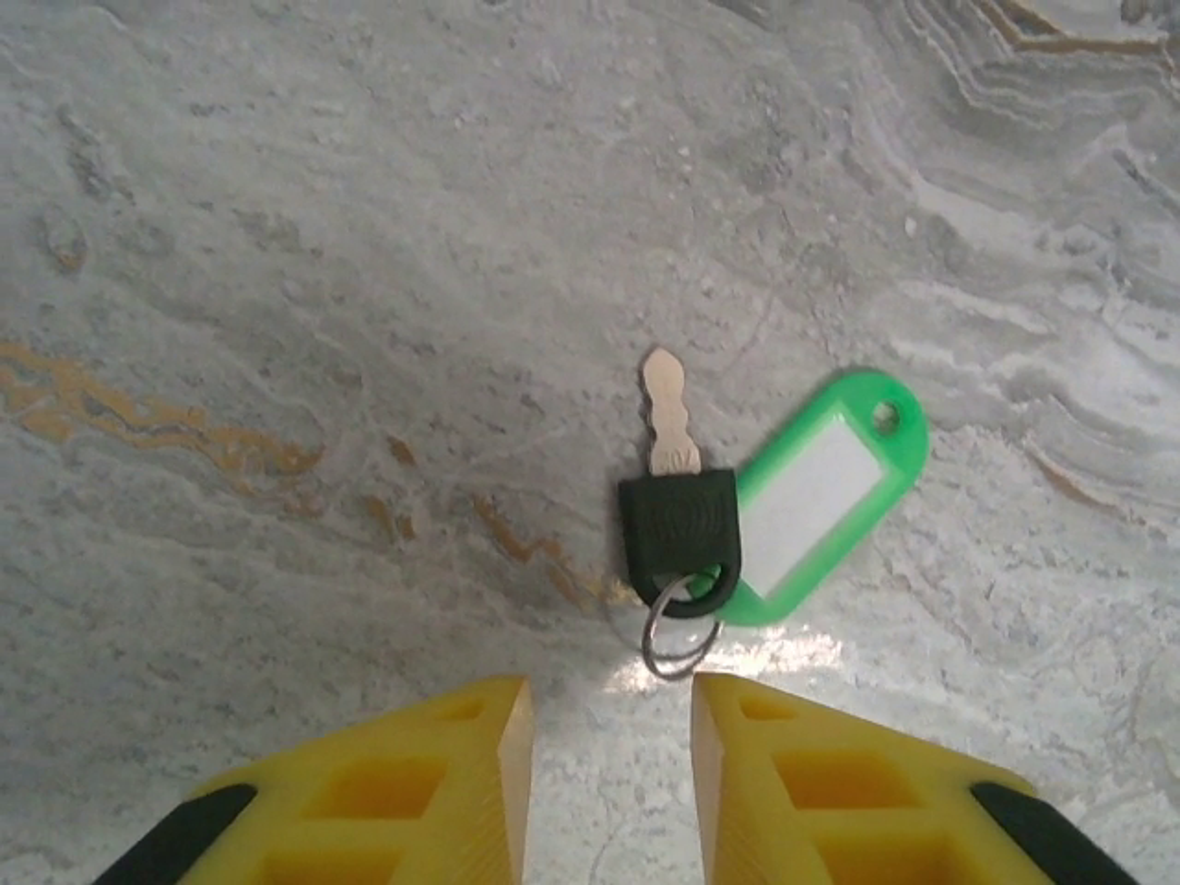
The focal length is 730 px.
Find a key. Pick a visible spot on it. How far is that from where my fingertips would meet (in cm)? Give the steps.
Where the fingertips would meet: at (609, 715), depth ≈ 9.3 cm
Key: at (675, 517), depth ≈ 10.9 cm
Ahead = object depth - fingertip depth = 10.9 - 9.3 = 1.6 cm
Right of the fingertips ≈ 1.0 cm
Down from the fingertips ≈ -2.4 cm
Total distance = √(ahead² + right² + down²) = √(1.6² + 1.0² + (-2.4)²) = 3.1 cm
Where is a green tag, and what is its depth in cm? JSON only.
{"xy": [826, 483], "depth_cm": 11.8}
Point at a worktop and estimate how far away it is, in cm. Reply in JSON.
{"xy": [277, 277], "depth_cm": 9.3}
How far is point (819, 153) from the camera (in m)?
0.112
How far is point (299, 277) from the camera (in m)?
0.094
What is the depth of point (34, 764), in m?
0.093
